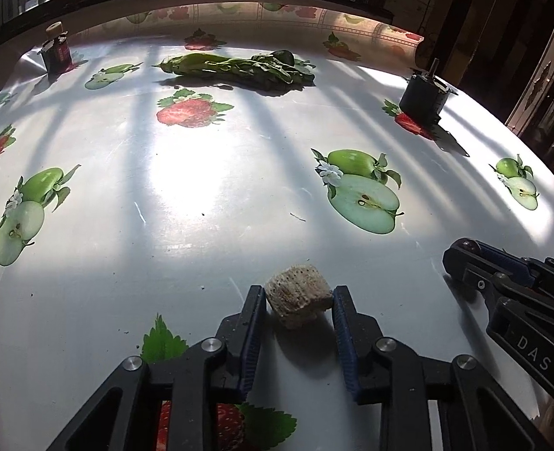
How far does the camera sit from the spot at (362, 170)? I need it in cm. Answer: 20.9 cm
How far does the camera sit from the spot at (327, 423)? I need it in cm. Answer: 9.6 cm
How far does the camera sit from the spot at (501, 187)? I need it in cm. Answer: 24.2 cm
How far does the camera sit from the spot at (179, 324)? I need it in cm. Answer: 11.6 cm
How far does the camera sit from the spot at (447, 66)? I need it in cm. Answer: 92.7 cm
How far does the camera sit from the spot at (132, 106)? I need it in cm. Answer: 22.8 cm
